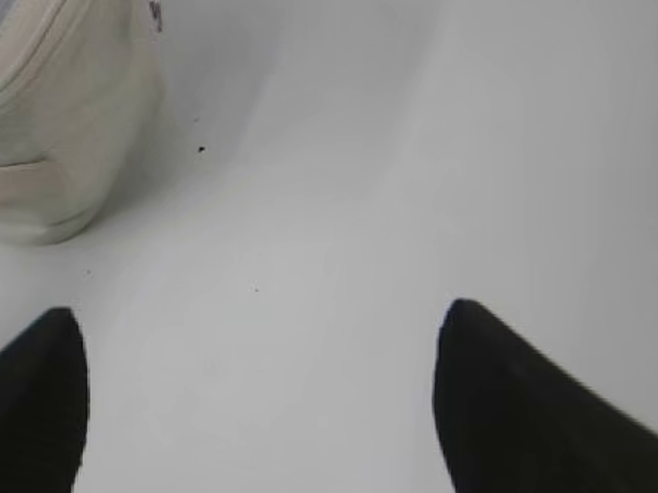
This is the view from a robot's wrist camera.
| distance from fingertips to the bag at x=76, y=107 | 20.2 cm |
